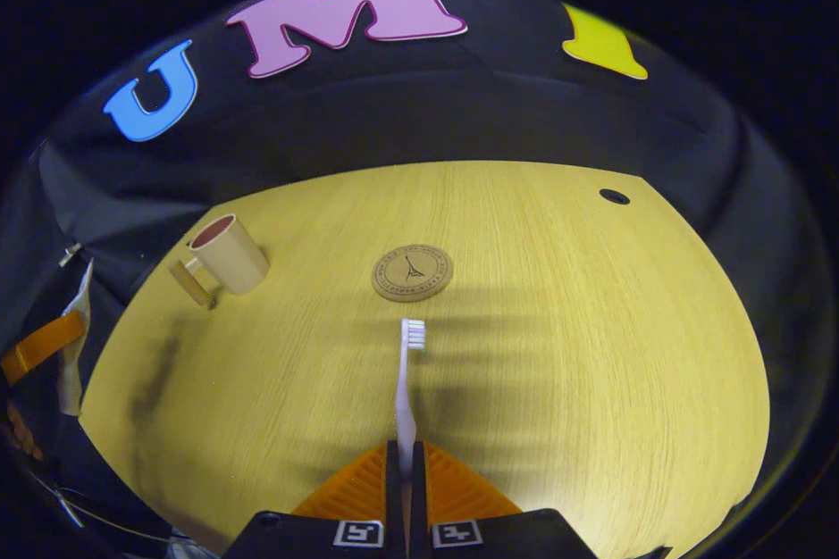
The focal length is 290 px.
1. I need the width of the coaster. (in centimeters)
9.4 centimeters.
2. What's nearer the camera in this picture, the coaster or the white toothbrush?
The white toothbrush.
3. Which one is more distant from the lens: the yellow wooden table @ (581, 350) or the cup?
The cup.
